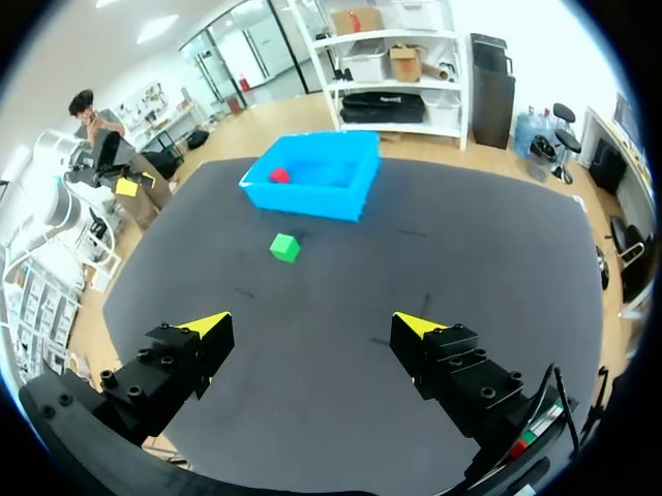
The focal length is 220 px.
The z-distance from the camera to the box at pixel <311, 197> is 0.336 meters.
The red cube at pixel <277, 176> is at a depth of 0.430 meters.
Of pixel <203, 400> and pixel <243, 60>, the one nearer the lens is pixel <203, 400>.
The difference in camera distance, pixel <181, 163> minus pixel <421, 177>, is 2.509 meters.
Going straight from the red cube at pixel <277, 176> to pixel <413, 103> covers 1.620 meters.
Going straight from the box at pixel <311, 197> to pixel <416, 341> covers 0.282 meters.
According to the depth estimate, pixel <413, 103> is 1.403 meters from the camera.
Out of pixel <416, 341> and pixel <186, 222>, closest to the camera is pixel <416, 341>.
